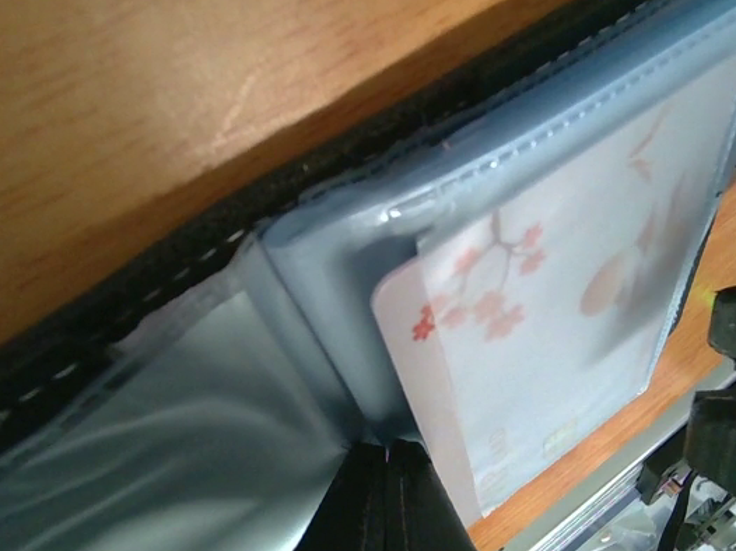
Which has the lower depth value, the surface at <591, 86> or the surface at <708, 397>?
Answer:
the surface at <591, 86>
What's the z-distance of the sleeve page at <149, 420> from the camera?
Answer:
5.4 centimeters
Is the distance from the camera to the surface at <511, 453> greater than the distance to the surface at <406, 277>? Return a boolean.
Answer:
true
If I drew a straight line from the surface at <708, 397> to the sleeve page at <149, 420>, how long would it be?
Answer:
8.2 centimeters
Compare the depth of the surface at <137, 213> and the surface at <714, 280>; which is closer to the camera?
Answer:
the surface at <137, 213>
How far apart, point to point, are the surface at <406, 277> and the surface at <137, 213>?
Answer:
2.5 centimeters
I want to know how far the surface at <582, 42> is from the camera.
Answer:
5.8 centimeters
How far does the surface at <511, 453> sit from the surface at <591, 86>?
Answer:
6.9 centimeters
